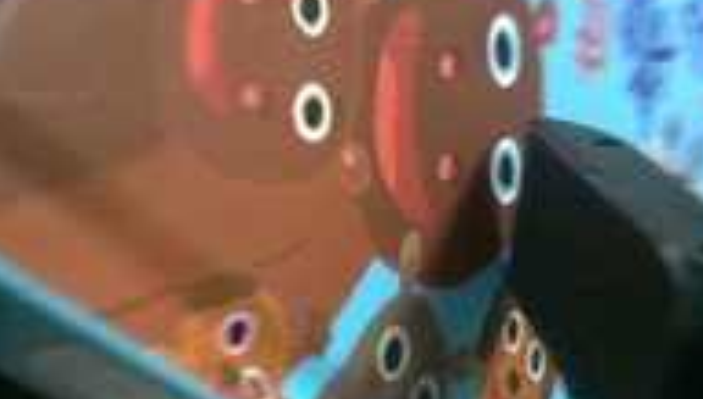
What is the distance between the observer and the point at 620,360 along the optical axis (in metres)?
0.08

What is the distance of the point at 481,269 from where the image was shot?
10.1cm

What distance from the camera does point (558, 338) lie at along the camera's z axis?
0.309 feet

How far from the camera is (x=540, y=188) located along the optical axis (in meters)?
0.10
